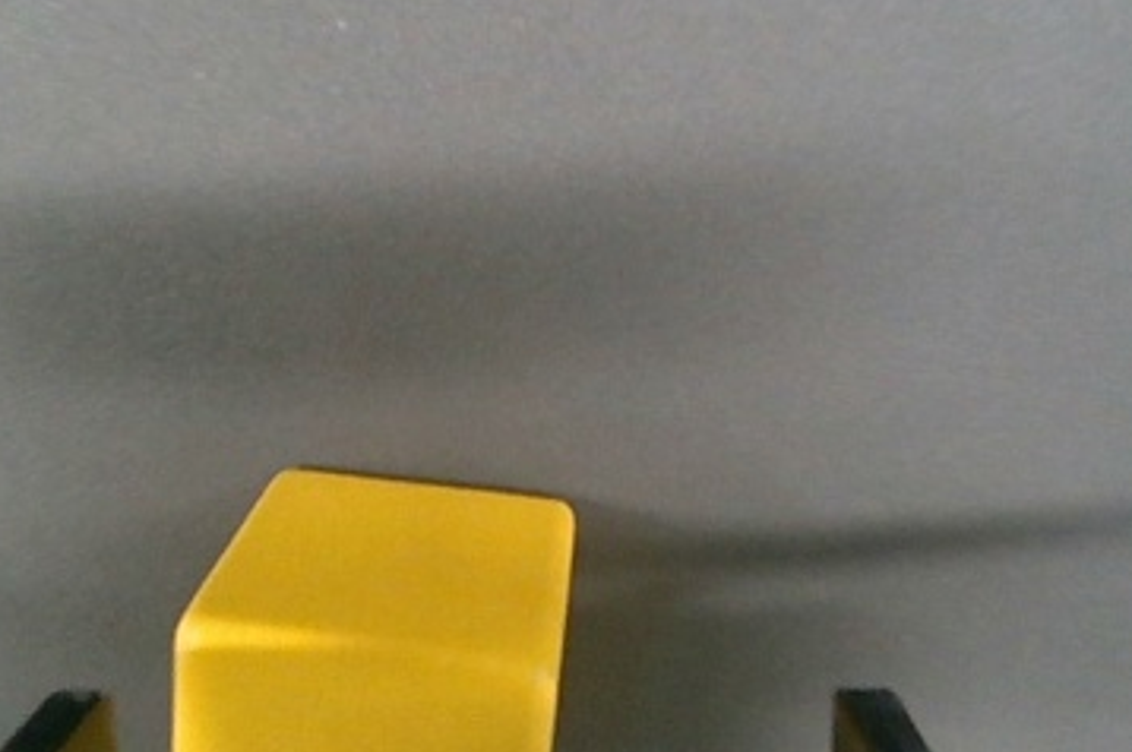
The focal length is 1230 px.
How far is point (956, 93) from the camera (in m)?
0.178
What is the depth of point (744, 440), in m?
0.194
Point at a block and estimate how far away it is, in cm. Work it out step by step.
Location: (371, 715)
Opposite edges: (173, 693), (553, 739)
Apparent size = √((553 - 173)² + (739 - 693)²) = 383 px
True size ≈ 4.7 cm
Distance = focal length × true size / apparent size = 1230 × 4.7 / 383 = 15.1 cm
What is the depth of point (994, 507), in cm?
19.3
